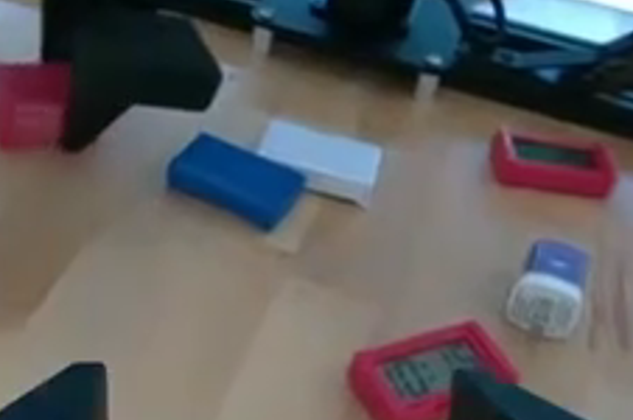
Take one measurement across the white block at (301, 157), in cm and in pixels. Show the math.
Actual size ≈ 6.3 cm
Edges: (259, 146), (375, 177)
Apparent size = √((375 − 259)² + (177 − 146)²) = 120 px
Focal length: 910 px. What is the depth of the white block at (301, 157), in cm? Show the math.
Distance from the camera = focal length × actual size / apparent size = 910 × 6.3 / 120 = 47.8 cm
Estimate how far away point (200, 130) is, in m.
0.513
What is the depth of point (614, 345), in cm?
41.7
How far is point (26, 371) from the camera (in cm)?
37.6
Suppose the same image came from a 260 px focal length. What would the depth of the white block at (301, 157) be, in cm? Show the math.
Distance from the camera = focal length × actual size / apparent size = 260 × 6.3 / 120 = 13.7 cm
